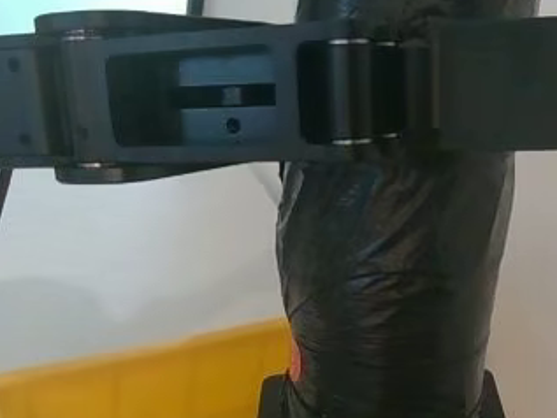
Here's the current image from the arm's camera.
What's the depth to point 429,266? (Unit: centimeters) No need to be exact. Approx. 13 centimeters
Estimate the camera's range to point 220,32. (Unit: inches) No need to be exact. Approx. 5 inches
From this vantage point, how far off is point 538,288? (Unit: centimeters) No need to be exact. Approx. 38 centimeters
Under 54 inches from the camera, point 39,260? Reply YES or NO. YES
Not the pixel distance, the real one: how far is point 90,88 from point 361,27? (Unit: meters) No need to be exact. Approx. 0.04 meters
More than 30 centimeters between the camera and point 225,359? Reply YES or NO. YES
